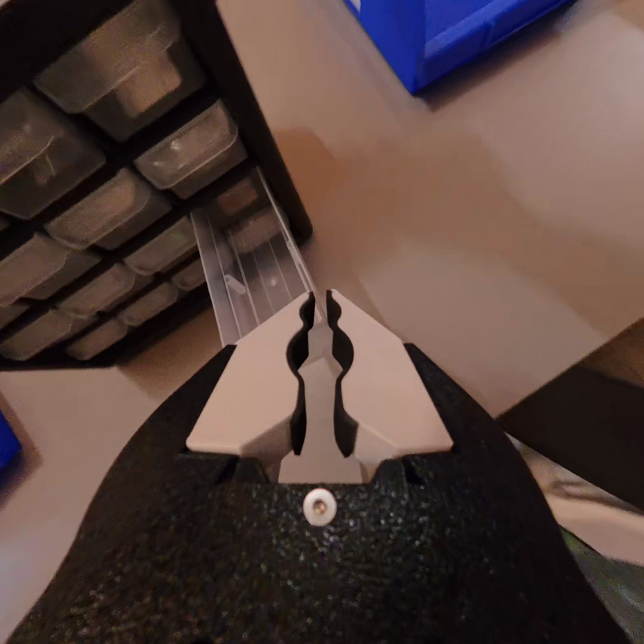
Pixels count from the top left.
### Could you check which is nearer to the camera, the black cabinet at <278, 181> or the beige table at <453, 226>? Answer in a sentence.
In the depth comparison of the black cabinet at <278, 181> and the beige table at <453, 226>, the closer one is the black cabinet.

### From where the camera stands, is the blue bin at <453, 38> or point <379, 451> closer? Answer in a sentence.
Of point <379, 451> and the blue bin at <453, 38>, the one nearer the lens is point <379, 451>.

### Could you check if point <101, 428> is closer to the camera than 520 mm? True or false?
true

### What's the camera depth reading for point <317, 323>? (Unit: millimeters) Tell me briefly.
The range from the camera to point <317, 323> is 258 mm.

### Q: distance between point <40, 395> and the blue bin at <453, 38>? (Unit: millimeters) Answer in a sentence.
The distance of point <40, 395> from the blue bin at <453, 38> is about 552 mm.

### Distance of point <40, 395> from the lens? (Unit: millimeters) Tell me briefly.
Point <40, 395> is at a depth of 314 mm.

